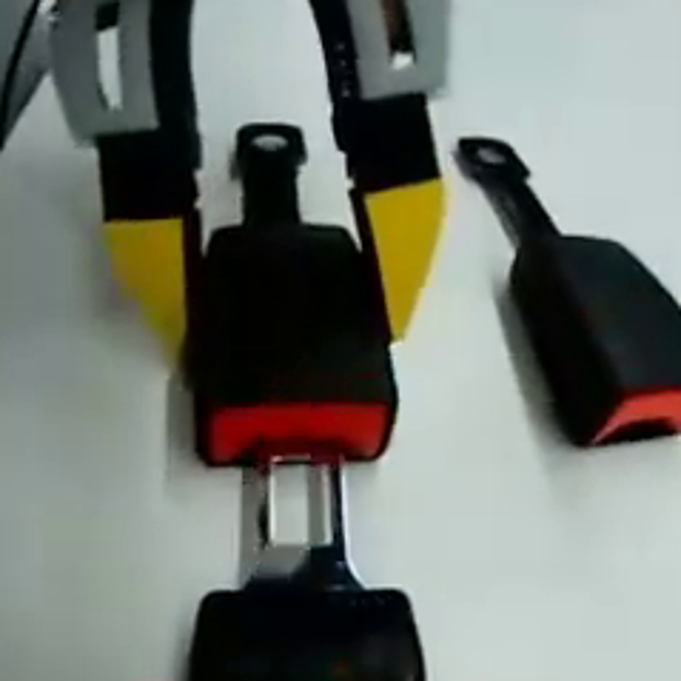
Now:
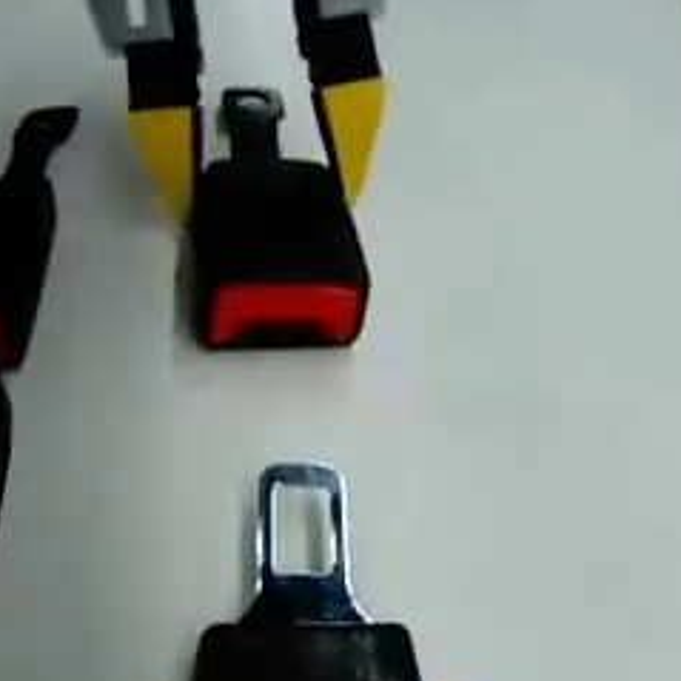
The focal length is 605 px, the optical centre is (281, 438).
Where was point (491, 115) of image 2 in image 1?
out of view
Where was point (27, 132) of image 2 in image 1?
[264, 150]
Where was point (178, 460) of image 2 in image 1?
[533, 559]
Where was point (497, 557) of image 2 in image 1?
out of view
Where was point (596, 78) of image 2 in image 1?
out of view
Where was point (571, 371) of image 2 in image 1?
out of view
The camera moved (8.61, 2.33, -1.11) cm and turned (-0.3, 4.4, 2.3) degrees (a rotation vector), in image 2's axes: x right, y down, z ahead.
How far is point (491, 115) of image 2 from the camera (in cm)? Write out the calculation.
In image 1: out of view, so can't triangulate
Depth ≈ 28.2 cm
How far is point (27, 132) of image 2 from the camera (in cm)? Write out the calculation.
In image 1: (264, 150)
Lens distortion: too large to triangulate
Depth ≈ 22.9 cm
